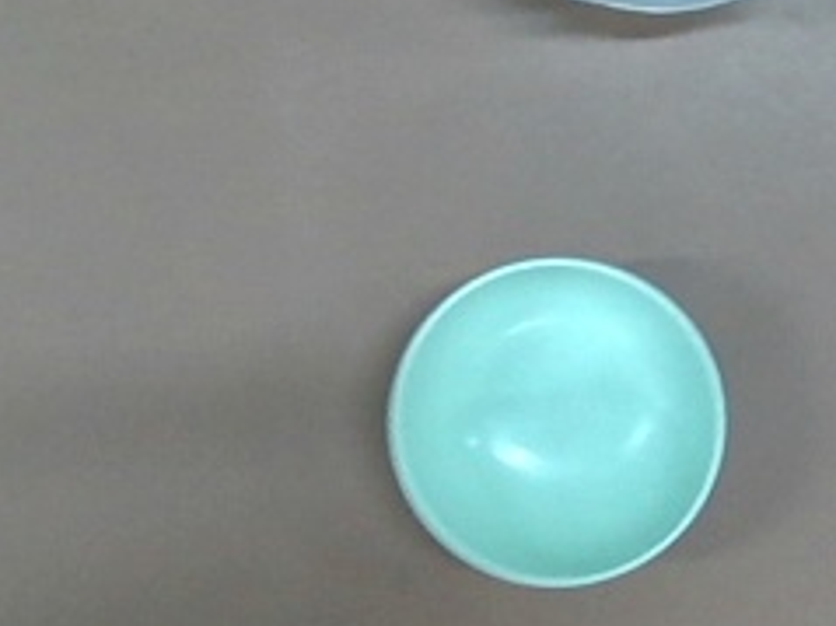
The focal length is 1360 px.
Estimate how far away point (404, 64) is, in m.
0.562
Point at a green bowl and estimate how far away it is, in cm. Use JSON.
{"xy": [554, 414], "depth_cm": 58.1}
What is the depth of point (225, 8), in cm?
55.8
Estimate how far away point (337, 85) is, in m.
0.564
